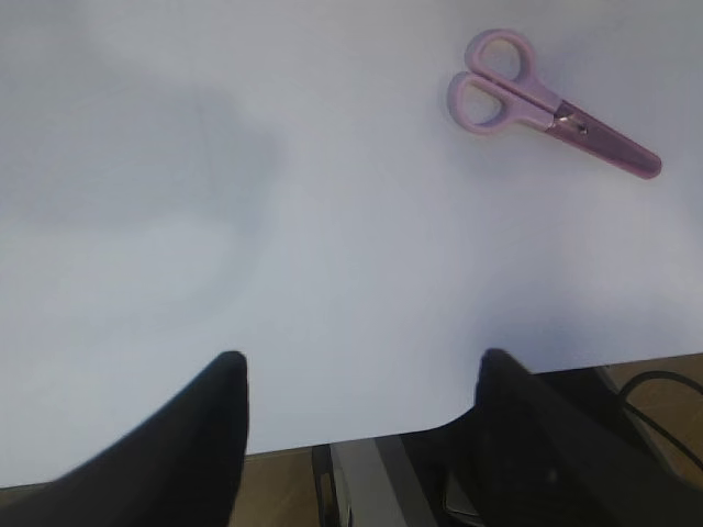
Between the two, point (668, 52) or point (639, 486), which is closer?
point (639, 486)

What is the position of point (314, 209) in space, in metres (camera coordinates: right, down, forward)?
(-0.020, -0.019, 0.284)

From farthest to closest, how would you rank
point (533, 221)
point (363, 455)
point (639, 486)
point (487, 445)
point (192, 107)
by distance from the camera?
point (363, 455) > point (533, 221) > point (192, 107) > point (487, 445) > point (639, 486)

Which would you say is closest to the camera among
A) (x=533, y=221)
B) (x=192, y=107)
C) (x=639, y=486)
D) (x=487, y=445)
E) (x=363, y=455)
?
(x=639, y=486)

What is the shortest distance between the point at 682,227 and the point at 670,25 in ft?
0.363

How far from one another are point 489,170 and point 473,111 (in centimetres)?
3.3

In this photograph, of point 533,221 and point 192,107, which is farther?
point 533,221

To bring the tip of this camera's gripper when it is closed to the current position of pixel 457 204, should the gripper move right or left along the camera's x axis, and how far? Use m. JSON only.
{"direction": "right", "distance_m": 0.054}

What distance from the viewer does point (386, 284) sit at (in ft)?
0.965

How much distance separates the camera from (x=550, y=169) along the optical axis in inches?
11.65

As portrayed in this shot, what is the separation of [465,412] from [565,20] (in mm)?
220

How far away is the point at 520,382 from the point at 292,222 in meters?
0.196

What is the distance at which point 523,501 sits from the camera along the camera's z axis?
0.093 metres

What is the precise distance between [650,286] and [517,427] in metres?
0.260

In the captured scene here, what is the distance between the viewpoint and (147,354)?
28.4cm

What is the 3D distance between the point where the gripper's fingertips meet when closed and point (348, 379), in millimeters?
183

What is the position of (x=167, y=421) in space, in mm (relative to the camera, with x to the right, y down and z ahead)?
(-29, 28, 87)

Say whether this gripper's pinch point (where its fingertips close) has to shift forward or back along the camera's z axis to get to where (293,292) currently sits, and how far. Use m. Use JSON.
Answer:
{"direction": "forward", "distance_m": 0.169}

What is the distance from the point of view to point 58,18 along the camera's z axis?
0.259 m

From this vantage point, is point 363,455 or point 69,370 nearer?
point 69,370

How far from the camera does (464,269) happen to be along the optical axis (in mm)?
298

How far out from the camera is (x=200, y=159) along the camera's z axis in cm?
27.4

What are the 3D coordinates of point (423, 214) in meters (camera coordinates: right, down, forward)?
(0.039, -0.017, 0.291)

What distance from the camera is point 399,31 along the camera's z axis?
27.7cm

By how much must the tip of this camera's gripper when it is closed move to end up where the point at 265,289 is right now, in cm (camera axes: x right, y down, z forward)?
(-4.9, -1.2, 16.7)

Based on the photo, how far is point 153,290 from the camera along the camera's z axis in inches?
11.02

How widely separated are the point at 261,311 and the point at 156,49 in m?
0.141
